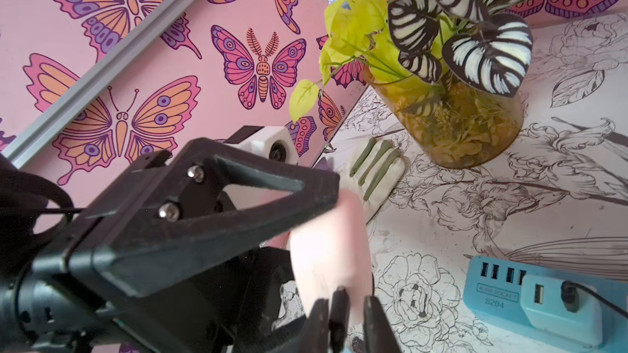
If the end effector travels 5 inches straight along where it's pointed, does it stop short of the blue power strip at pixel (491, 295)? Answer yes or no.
No
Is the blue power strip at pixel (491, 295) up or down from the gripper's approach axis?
Down
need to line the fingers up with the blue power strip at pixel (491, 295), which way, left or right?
right
